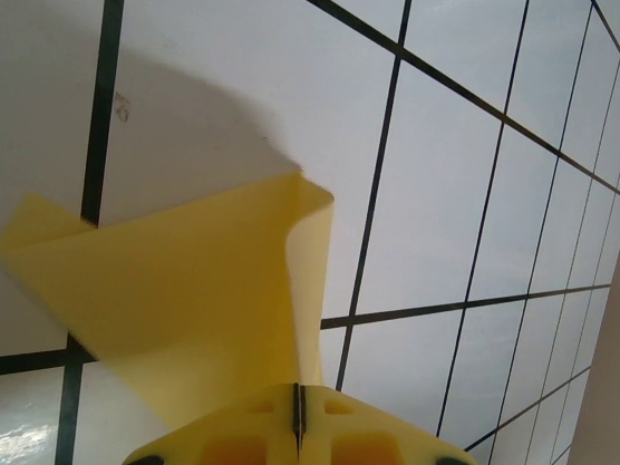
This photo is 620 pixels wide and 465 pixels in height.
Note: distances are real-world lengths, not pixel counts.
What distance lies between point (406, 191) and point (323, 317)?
0.06 meters

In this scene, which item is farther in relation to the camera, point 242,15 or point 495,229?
point 495,229

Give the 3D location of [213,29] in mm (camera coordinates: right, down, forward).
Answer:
(-23, -49, 107)

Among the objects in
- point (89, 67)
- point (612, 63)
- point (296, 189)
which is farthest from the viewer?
point (612, 63)

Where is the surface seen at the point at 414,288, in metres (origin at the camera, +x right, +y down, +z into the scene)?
(0.046, 0.025, 0.198)

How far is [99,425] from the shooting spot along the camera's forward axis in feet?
0.34

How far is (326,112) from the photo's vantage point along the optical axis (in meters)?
0.14

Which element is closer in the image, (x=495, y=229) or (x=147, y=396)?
(x=147, y=396)

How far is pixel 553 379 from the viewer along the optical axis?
41.5 centimetres

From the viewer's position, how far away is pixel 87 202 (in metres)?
0.09

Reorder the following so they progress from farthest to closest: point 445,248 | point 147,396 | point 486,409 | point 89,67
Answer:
point 486,409 → point 445,248 → point 147,396 → point 89,67

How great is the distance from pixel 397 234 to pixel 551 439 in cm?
40.9

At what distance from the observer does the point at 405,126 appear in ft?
0.56

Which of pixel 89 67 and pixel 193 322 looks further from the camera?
pixel 193 322

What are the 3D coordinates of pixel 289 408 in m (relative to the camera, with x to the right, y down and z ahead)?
(-0.004, 0.032, 0.078)

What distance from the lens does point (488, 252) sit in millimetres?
250

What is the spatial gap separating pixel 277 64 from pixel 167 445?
98mm

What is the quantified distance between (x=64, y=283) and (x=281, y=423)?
2.18 inches

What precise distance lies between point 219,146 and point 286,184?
0.03 metres

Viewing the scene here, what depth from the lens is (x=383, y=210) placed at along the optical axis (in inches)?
6.71

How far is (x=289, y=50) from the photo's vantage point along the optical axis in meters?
0.12

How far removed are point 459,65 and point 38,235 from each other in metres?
0.17

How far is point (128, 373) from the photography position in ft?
0.35
